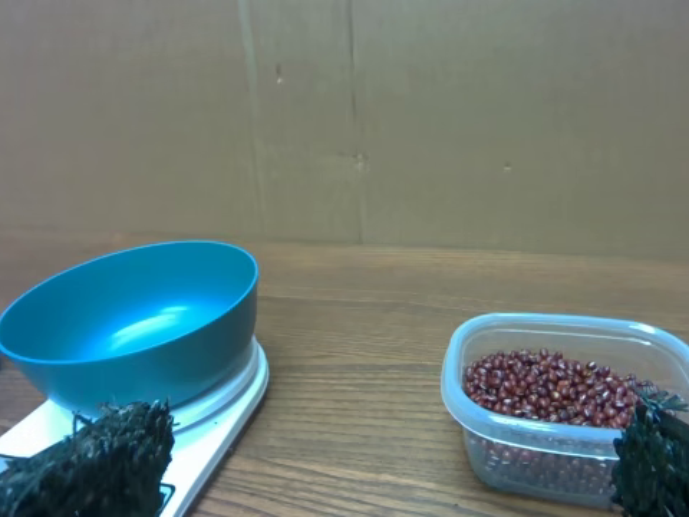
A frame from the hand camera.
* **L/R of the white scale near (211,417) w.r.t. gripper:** left
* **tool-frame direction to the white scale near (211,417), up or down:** down
